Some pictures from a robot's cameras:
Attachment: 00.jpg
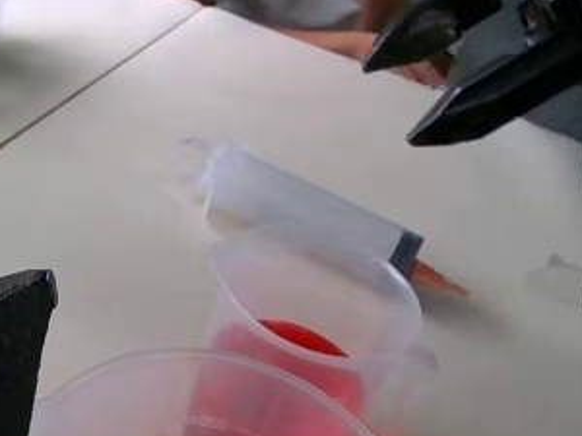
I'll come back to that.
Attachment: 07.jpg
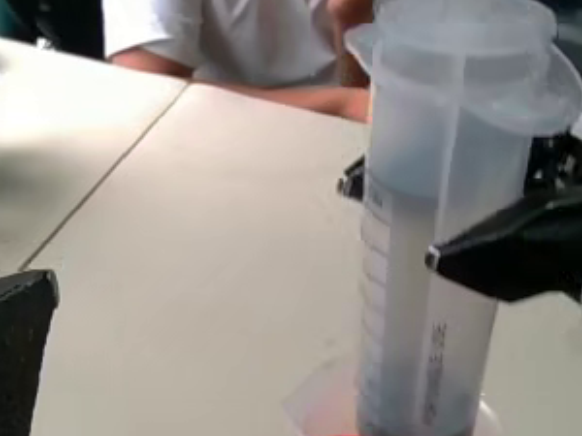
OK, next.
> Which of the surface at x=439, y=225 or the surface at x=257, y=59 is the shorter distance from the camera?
surface at x=439, y=225
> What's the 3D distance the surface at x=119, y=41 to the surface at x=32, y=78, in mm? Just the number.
257
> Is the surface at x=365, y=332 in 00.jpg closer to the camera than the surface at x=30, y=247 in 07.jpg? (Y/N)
Y
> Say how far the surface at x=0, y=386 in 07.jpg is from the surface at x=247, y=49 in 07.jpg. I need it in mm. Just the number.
911
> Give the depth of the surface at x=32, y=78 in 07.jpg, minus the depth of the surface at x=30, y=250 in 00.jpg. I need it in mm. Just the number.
299
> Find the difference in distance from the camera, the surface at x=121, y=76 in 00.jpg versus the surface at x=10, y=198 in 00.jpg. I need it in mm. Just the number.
161
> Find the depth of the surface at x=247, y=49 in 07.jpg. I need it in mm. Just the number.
961
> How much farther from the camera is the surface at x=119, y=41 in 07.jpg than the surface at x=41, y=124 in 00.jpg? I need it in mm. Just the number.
438
